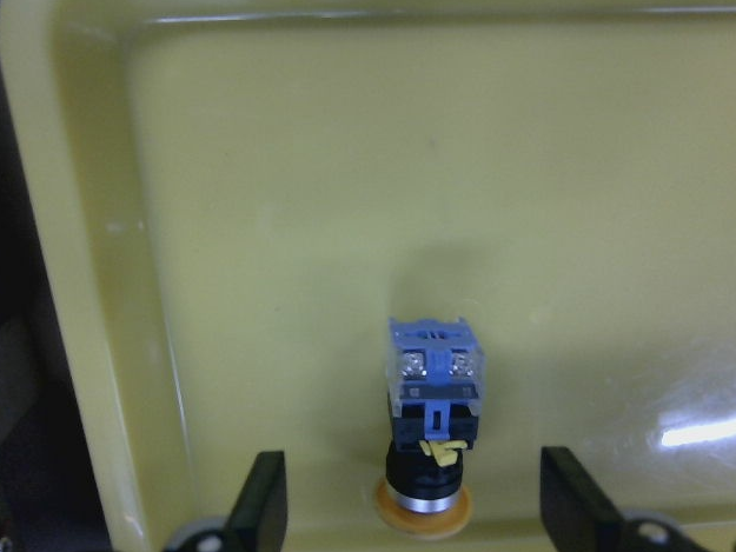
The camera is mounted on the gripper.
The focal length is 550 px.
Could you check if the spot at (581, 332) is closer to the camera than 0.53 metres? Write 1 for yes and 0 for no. 1
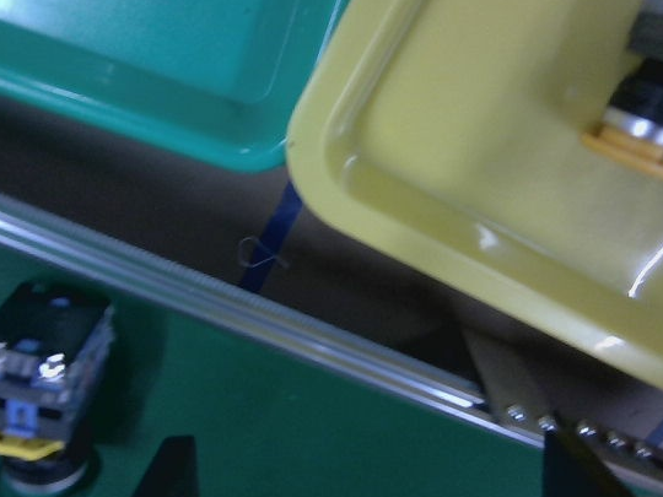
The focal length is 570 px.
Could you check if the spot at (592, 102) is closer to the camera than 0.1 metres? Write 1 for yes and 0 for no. 0
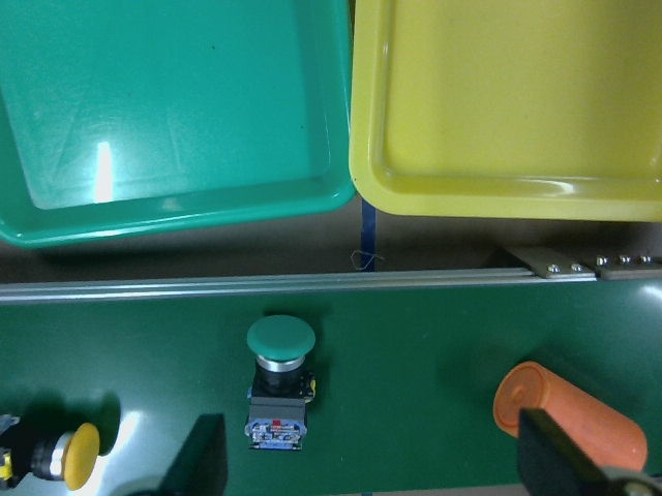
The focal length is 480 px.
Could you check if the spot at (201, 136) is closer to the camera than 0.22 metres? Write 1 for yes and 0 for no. 0
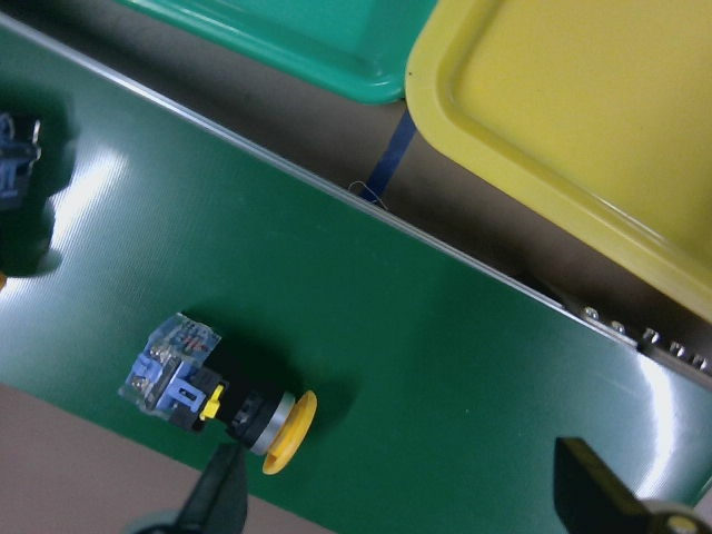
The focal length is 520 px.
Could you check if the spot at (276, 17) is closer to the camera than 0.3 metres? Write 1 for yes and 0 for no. 1
